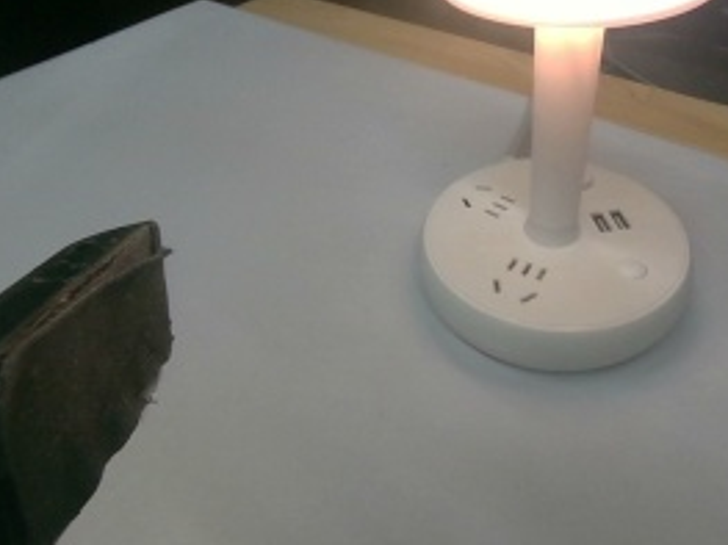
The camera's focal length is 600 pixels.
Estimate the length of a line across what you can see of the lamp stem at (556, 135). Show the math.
True size ≈ 2.1 cm
Edge pixels: (533, 135), (589, 137)
Size in pixels = √((589 - 533)² + (137 - 135)²) = 56 px
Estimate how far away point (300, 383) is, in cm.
24.9
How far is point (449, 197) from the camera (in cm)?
29.0
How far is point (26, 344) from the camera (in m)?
0.060
